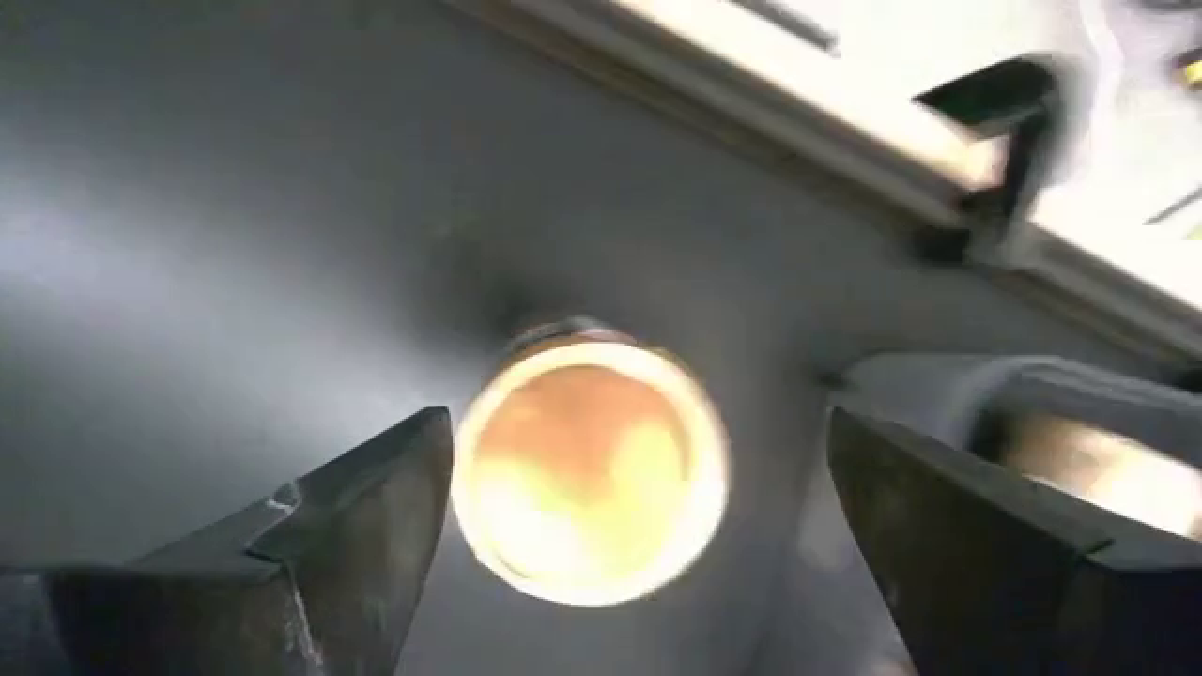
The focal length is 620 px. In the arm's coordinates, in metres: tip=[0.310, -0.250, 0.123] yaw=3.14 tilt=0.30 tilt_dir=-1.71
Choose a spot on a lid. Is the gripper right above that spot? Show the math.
Lid: at (592, 460)
Spot straight below the gripper: (639, 409)
Gap right in the picture: about -0.010 m
Gap up in the picture: about -0.012 m
Picture right, in the arm's axes = (cos(yaw), sin(yaw)) = (cos(3.14), sin(3.14)) = (-1.000, 0.002)
Picture up, in the arm's axes = (-sin(yaw), cos(yaw)) = (-0.002, -1.000)
Move = gap right * picture right + gap up * picture up = -0.010 * (-1.000, 0.002) + (-0.012) * (-0.002, -1.000) = (0.010, 0.012) m
Goal = tip + move = (0.310, -0.250) + (0.010, 0.012) = (0.320, -0.238) m
Distance to move = sqrt(0.010^2 + 0.012^2) = 0.016 m
Lined up (within 0.02 m)? 0.016 < 0.02, so yes
